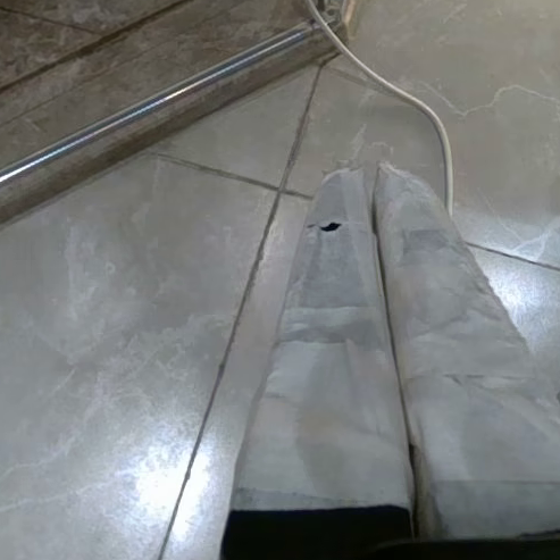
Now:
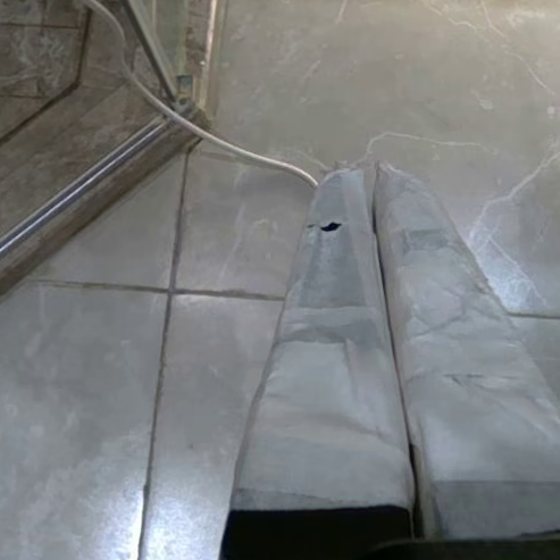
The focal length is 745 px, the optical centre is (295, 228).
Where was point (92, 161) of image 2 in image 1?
[232, 52]
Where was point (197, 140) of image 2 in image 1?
[333, 54]
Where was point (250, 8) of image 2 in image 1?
out of view
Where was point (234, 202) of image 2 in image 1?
[356, 120]
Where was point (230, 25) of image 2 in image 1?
out of view
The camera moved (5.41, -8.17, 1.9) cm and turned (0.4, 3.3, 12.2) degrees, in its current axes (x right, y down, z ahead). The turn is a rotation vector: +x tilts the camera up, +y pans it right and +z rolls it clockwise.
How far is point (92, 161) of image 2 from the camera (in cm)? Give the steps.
In image 1: (232, 52)
Lens distortion: small
Corrected for the turn = (232, 52) rotated by (-0.4, -3.3, -12.2) degrees = (153, 78)
Disparity in y = 78 - 161 = -83 px
Pixels from centre = 78 - 228 = -150 px
Depth = (focal length × move down - pixels from centre × move ahead) / disparity = (745 × (-8.17) - (-150) × 1.9) / (-83) = (-6086.65 - (-285)) / (-83) = -5801.65 / (-83) = 69.9 cm
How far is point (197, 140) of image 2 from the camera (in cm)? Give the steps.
In image 1: (333, 54)
Lens distortion: small
Corrected for the turn = (333, 54) rotated by (-0.4, -3.3, -12.2) degrees = (253, 60)
Disparity in y = 60 - 140 = -80 px
Pixels from centre = 60 - 228 = -168 px
Depth = (focal length × move down - pixels from centre × move ahead) / disparity = (745 × (-8.17) - (-168) × 1.9) / (-80) = (-6086.65 - (-319.2)) / (-80) = -5767.45 / (-80) = 72.1 cm
